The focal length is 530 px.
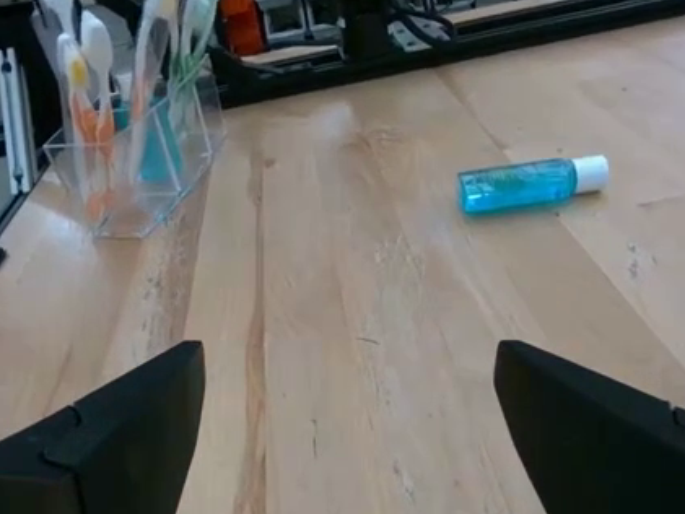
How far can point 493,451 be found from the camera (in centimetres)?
22.0

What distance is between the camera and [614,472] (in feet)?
0.244

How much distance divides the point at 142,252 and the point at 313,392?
194 mm

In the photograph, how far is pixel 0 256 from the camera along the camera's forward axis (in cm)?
39.6

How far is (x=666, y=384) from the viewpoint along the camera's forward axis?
23.6 cm

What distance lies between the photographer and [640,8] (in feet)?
1.937

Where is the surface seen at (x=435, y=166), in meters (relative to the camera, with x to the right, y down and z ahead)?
(0.071, -0.070, 0.415)

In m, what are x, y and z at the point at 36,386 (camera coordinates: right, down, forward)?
(-0.175, 0.074, 0.282)

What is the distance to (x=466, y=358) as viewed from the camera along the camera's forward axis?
0.857 ft

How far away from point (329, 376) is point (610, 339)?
5.37 inches

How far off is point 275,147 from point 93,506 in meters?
0.448

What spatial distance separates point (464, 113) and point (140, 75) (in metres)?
0.281

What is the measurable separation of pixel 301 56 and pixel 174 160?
0.902 ft

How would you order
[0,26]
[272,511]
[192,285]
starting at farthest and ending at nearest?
1. [0,26]
2. [192,285]
3. [272,511]

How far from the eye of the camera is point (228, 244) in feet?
1.211

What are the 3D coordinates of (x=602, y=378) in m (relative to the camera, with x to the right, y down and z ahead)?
(0.043, 0.020, 0.089)

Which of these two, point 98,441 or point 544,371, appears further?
point 544,371

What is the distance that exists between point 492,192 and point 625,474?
28.8 centimetres

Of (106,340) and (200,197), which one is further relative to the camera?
(200,197)

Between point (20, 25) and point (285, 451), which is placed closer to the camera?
point (285, 451)

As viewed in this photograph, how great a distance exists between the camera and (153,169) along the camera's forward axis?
41.0cm

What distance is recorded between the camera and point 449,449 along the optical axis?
0.223 m

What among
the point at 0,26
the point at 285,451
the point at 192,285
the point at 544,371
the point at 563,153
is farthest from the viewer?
the point at 0,26
